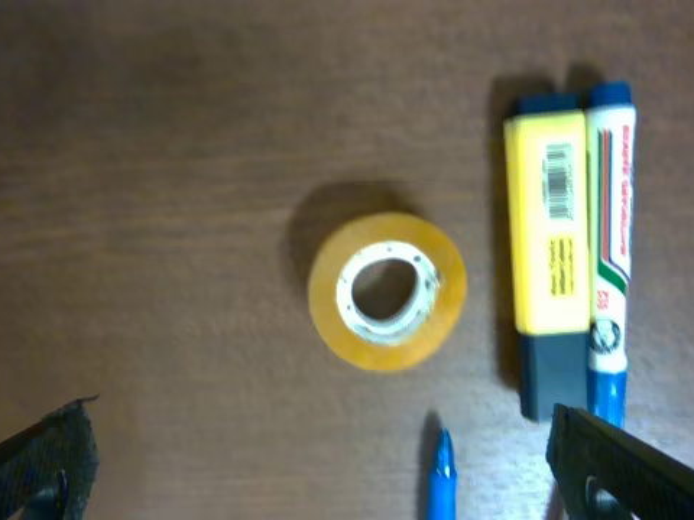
Input: Please give distance of pixel x=260, y=65 from the yellow tape roll near x=385, y=293. Roughly is fine.
Output: 0.10 metres
Input: What's the camera's distance to pixel x=81, y=194? Roughly is fine.
Output: 0.18 metres
Input: Distance of pixel x=499, y=236 relative to pixel x=302, y=23? Roughly is fine.
Output: 0.11 metres
Input: Estimate the distance from the camera to the yellow tape roll near x=385, y=293. Roughly is fine.
Output: 0.18 metres
Input: From this vantage point, how far off is pixel x=302, y=23? Roughly is fine.
Output: 0.17 metres
Input: At what distance from the camera does pixel x=247, y=254 appear? Roughly is fine.
Output: 0.18 metres
